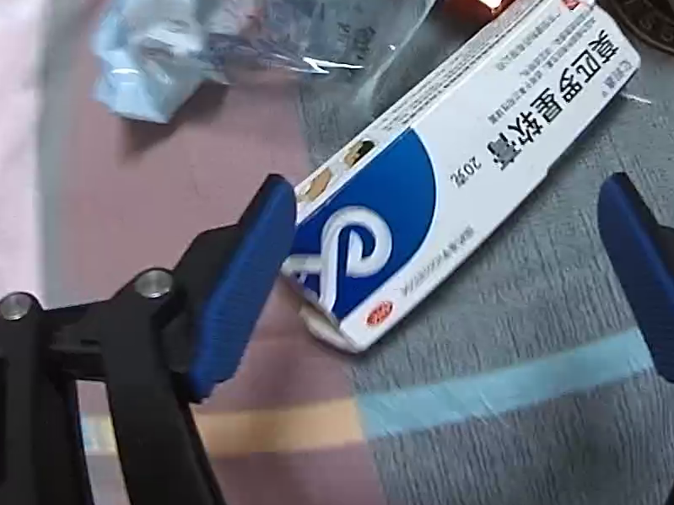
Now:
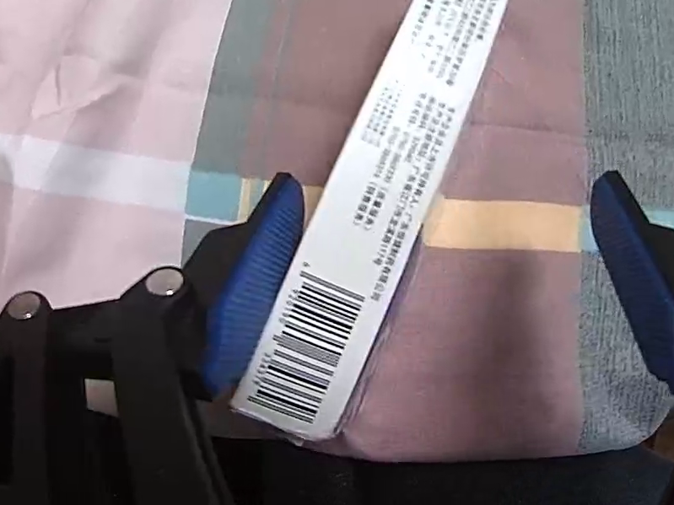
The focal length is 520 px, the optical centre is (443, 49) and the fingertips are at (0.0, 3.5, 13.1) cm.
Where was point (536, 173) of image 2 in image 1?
[301, 375]
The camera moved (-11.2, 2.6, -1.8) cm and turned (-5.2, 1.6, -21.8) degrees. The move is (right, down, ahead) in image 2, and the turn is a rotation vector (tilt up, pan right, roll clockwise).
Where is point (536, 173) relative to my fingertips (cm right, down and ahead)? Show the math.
Match in image 1: (301, 375)
Lens distortion: too large to triangulate
Depth ≈ 16.0 cm
Right of the camera ≈ 3.0 cm
Down from the camera ≈ 3.9 cm
Offset = (right, down, depth) − fingertips = (3.0, 3.9, 16.0) − (0.0, 3.5, 13.1) = (3.0, 0.4, 2.9) cm
If I closed now, would that point be between the fingertips? no
